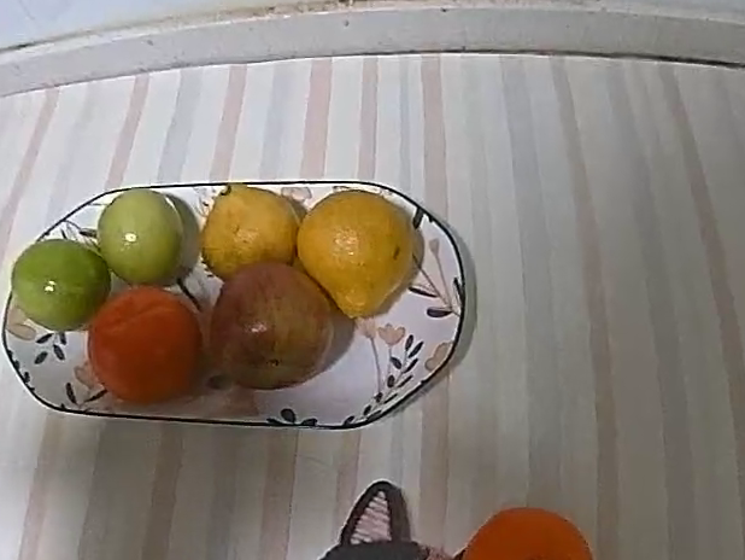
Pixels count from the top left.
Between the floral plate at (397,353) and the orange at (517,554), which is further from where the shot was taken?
floral plate

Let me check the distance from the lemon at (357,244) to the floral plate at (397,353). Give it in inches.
3

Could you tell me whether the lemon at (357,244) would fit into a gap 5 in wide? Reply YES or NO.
YES.

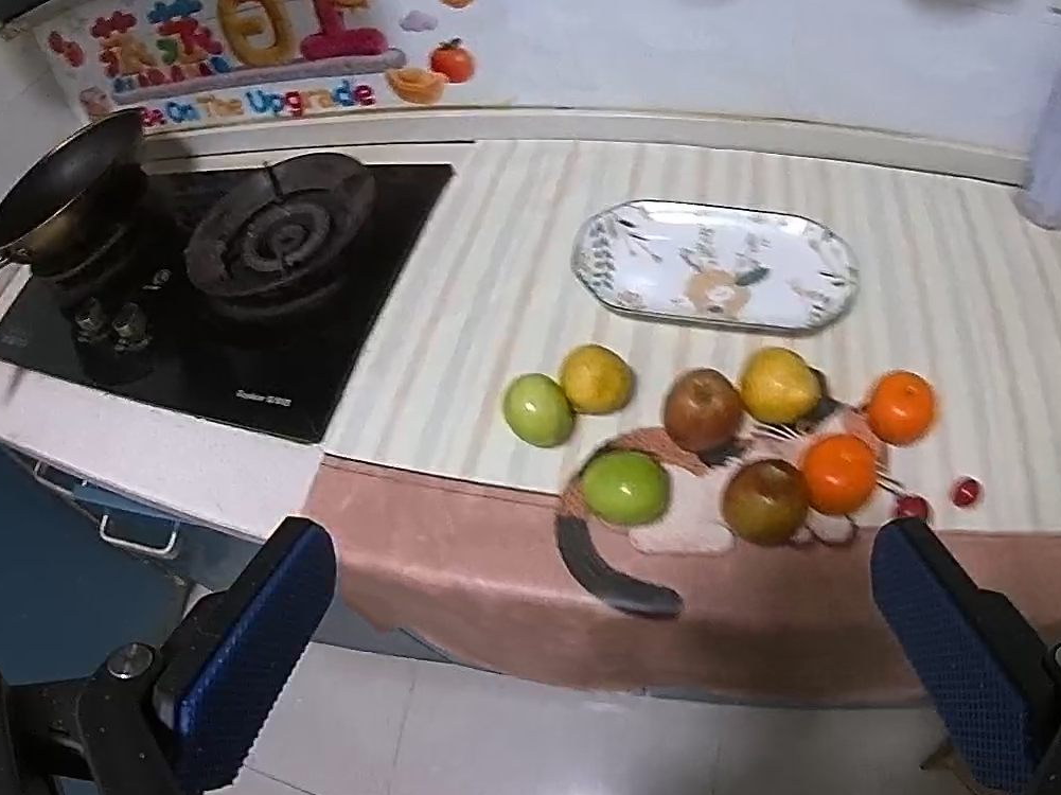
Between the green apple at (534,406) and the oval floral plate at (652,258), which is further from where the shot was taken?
oval floral plate

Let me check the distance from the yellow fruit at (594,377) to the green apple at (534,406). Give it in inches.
2

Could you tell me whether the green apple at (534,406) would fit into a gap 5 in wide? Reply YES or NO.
YES.

